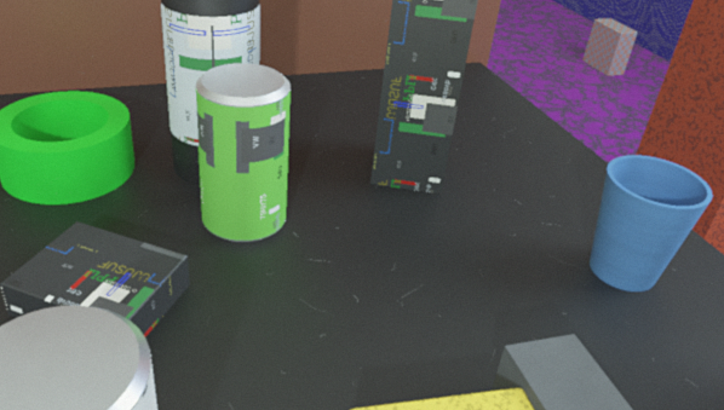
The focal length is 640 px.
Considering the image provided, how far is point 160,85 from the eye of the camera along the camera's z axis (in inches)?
27.53

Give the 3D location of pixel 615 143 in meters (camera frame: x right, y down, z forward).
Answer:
(1.029, -0.254, 2.660)

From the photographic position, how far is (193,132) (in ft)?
1.696

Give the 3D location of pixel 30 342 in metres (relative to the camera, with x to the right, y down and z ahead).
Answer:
(-0.132, 0.055, 0.252)

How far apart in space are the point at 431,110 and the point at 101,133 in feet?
0.883

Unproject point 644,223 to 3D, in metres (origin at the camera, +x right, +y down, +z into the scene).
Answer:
(0.191, 0.012, 0.446)

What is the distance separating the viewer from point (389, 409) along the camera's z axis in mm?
329

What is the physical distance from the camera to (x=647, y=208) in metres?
0.439

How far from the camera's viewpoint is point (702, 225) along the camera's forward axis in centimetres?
165.4

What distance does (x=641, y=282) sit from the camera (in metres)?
0.481

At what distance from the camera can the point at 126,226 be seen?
0.491 m

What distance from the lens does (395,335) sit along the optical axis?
1.400 ft

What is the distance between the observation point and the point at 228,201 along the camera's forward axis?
46.4cm

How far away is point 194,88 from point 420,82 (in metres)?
0.179
